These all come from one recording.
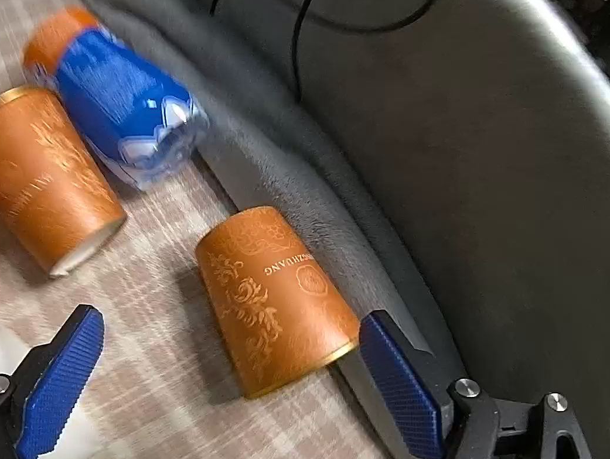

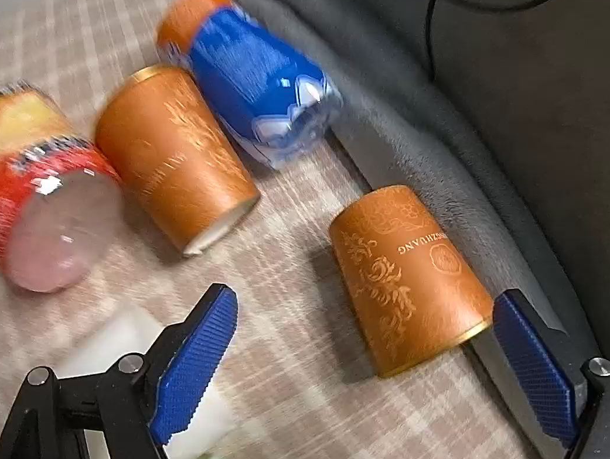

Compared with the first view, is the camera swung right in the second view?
No

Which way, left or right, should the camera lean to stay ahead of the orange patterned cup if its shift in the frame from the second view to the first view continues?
Left

